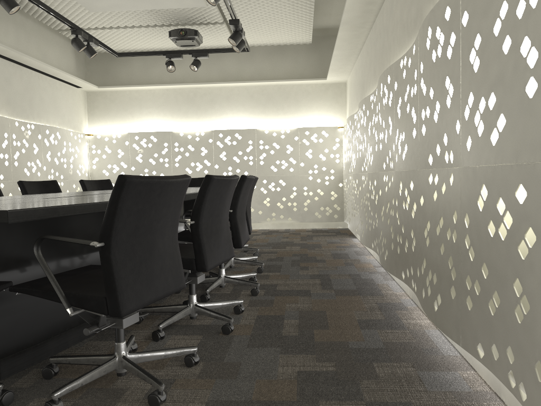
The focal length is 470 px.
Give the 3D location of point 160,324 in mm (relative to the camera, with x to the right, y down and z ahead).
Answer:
(-502, 553, 2135)

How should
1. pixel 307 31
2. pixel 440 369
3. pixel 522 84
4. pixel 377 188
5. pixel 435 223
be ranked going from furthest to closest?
pixel 307 31, pixel 377 188, pixel 435 223, pixel 440 369, pixel 522 84

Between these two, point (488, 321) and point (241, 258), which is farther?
point (241, 258)

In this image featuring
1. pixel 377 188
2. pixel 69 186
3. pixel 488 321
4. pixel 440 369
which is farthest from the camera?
pixel 69 186

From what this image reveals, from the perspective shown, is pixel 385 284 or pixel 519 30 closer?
pixel 519 30

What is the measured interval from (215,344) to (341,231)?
4.34 meters

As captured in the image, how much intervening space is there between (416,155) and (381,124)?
3.41ft

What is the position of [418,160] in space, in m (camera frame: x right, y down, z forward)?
(0.72, -0.21, 2.26)

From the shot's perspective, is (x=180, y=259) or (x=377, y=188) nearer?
(x=180, y=259)

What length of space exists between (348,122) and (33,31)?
3.80 m

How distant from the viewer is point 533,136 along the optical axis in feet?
3.71

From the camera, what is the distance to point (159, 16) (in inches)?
198

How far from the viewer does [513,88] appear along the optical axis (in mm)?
1226

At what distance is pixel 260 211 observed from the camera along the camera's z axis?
6.66m

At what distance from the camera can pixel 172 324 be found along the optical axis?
2391 millimetres

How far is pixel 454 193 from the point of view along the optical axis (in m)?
1.76

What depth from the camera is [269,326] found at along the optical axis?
2319mm

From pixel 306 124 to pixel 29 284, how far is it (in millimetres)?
5289

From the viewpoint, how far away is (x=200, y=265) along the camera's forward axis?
2.15 meters

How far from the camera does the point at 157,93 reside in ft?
21.9

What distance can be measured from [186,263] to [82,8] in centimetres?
375

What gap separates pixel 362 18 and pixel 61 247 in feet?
9.78

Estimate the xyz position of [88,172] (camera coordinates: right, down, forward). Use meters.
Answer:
(-2.57, -0.43, 6.61)
